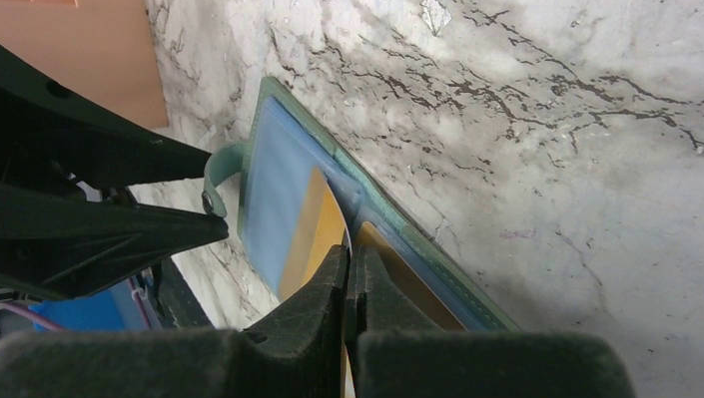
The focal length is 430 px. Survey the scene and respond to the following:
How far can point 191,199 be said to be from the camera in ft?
1.07

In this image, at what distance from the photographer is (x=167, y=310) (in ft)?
1.50

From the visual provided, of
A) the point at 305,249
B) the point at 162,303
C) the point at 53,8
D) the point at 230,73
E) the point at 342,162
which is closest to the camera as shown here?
the point at 342,162

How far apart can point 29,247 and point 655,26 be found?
22.8cm

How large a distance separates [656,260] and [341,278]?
0.237 feet

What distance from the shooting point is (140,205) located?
0.20 meters

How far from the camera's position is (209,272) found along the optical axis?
0.33 metres

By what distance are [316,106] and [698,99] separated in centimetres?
12.8

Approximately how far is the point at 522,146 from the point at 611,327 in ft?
0.16

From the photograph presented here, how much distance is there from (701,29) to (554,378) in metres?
0.08

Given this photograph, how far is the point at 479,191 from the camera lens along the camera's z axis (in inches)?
4.76

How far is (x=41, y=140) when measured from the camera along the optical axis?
0.651 feet

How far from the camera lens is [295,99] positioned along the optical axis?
0.18 metres

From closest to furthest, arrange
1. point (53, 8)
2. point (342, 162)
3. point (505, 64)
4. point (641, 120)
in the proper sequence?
1. point (641, 120)
2. point (505, 64)
3. point (342, 162)
4. point (53, 8)

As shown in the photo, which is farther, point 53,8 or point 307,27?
point 53,8

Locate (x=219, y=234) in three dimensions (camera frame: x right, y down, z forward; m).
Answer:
(-0.064, 0.017, 0.213)

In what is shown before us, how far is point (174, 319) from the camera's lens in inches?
17.39

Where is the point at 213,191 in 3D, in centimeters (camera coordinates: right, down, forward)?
(-6.7, -0.4, 21.4)

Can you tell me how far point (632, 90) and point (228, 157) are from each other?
7.47 inches

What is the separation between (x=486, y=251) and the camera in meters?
0.12

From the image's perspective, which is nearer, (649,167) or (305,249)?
(649,167)

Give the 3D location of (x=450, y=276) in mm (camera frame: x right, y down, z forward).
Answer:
(31, 24, 134)

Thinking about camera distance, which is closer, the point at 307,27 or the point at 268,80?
the point at 307,27
